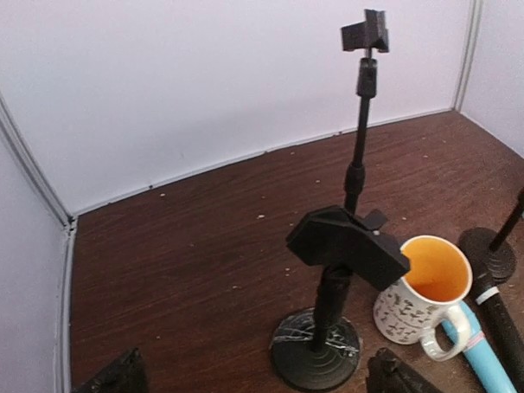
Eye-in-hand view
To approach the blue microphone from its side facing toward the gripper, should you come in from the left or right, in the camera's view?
Left.
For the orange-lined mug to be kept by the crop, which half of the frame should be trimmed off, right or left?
Left.
